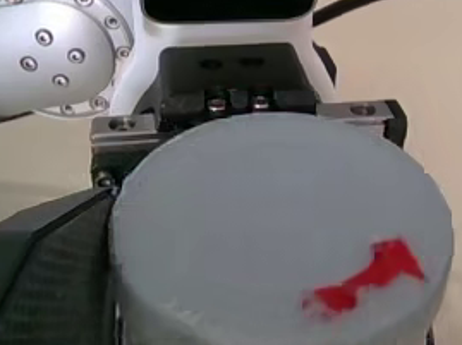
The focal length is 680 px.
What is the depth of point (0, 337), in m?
0.06
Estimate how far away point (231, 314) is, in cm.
7.9
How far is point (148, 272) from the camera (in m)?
0.08
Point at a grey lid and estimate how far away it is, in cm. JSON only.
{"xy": [258, 210], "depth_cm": 9.2}
